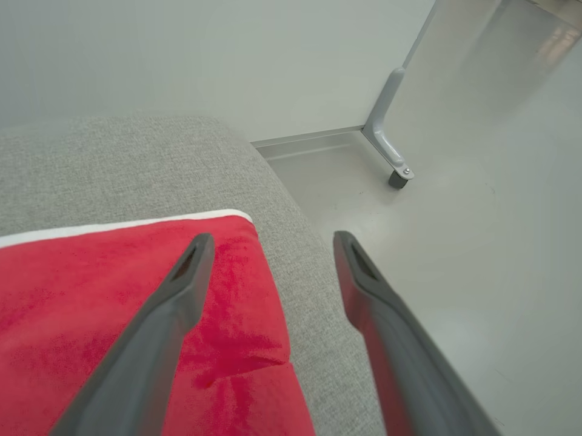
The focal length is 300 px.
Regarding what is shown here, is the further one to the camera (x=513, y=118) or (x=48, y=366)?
(x=513, y=118)

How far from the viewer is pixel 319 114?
2.482ft

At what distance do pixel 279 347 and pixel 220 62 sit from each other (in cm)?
53.1

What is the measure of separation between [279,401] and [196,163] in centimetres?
18.5

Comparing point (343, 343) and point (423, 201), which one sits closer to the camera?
point (343, 343)

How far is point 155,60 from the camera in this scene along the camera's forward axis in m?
0.463

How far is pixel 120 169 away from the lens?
0.693 ft

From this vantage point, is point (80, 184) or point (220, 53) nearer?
point (80, 184)

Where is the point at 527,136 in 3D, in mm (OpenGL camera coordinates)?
(932, 324, -1244)

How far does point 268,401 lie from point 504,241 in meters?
0.931

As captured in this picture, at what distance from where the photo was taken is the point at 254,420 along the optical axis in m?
0.111

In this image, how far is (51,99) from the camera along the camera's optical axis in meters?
0.426

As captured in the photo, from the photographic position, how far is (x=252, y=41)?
1.710 feet

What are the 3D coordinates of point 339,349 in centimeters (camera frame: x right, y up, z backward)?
(2.8, -7.7, -17.7)

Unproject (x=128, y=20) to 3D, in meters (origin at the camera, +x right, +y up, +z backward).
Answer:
(-0.236, 0.289, -0.402)

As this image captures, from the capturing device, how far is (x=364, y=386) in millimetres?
169

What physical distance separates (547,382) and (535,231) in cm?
44.6

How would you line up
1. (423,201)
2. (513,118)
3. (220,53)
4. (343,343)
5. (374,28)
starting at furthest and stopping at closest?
(513,118) > (423,201) > (374,28) > (220,53) > (343,343)

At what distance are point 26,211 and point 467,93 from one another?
1.545 metres

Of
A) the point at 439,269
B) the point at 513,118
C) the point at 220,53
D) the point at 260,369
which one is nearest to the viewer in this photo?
the point at 260,369

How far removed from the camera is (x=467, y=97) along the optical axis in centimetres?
128.3

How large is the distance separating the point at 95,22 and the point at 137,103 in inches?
5.44

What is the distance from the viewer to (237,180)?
9.54 inches
